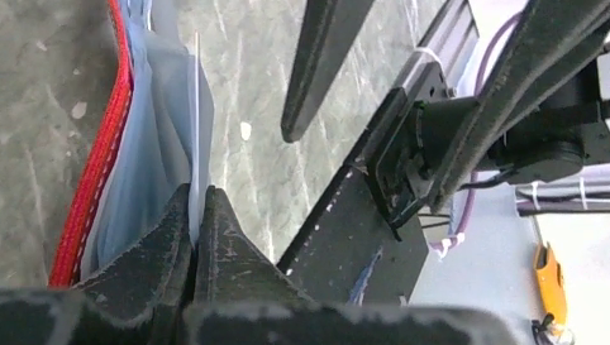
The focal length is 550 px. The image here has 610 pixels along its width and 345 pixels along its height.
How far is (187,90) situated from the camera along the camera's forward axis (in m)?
0.124

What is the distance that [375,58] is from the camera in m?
0.452

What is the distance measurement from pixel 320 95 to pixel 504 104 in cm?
5.4

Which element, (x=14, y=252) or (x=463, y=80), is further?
(x=463, y=80)

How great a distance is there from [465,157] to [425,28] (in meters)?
0.449

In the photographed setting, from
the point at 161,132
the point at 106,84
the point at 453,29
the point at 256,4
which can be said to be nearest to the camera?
the point at 161,132

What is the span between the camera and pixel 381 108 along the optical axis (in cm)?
45.3

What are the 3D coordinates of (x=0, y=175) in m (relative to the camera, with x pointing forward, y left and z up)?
(0.177, 0.105, -0.001)

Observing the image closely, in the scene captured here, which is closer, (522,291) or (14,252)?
(14,252)

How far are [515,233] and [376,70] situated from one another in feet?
1.342

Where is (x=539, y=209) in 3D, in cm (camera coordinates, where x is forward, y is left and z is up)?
(77.6, -30.7, -4.6)

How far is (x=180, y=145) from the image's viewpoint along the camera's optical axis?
0.119 m

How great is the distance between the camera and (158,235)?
102 millimetres

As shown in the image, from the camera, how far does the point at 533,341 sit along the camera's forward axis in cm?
77.4

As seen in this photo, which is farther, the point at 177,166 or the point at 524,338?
the point at 524,338

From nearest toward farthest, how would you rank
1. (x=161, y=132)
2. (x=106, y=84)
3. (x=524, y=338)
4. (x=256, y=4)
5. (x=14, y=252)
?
(x=161, y=132)
(x=14, y=252)
(x=106, y=84)
(x=256, y=4)
(x=524, y=338)

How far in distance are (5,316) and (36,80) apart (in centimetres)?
18.5

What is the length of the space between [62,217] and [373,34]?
32.4cm

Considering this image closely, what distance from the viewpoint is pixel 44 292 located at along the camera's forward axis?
0.111 feet

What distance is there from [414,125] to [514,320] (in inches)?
14.45

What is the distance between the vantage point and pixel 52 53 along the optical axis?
0.649ft

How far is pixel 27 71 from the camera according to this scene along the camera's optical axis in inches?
7.42

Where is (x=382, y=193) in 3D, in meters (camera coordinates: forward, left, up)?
(0.412, -0.055, -0.015)
